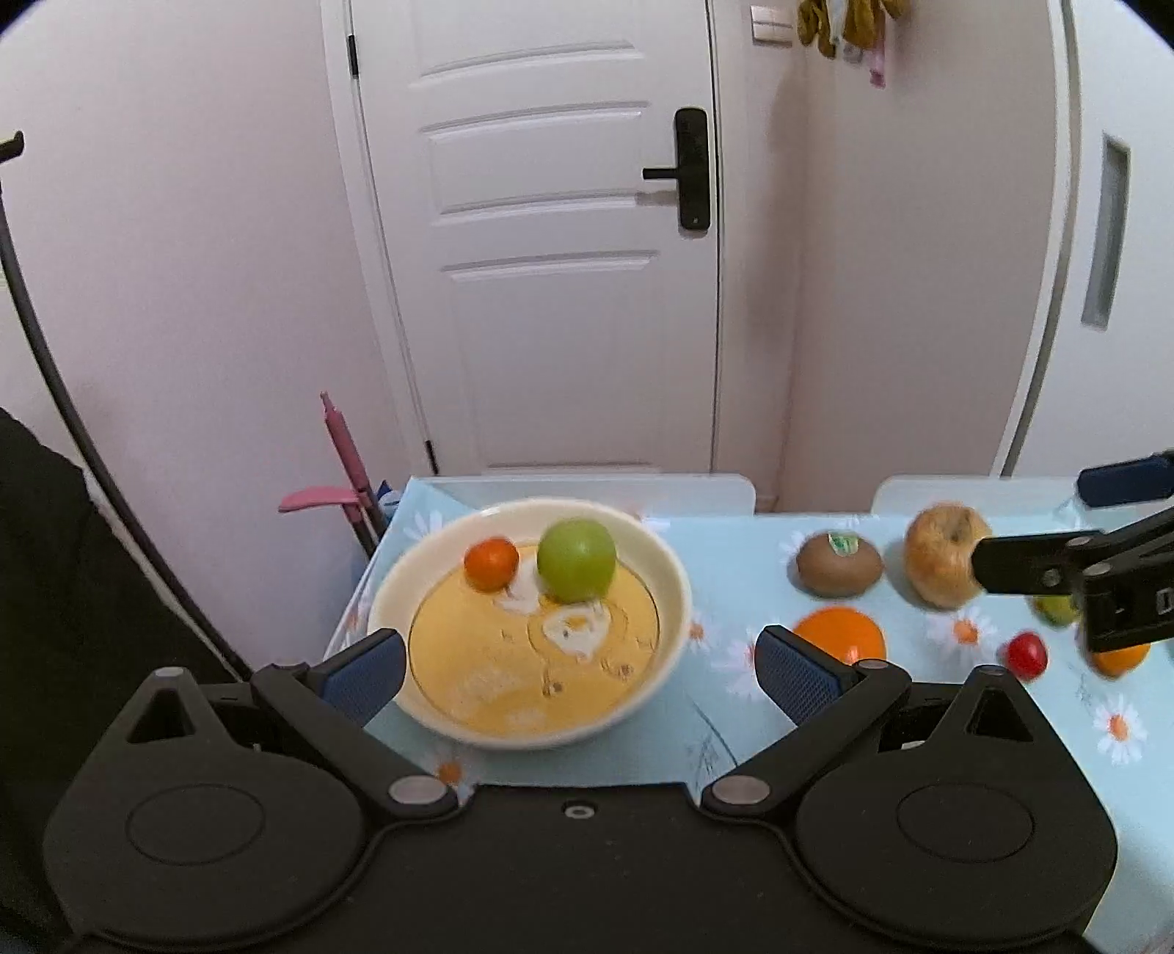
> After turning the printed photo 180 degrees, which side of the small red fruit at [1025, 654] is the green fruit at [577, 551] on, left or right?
Right
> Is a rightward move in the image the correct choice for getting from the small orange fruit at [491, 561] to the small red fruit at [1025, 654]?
Yes
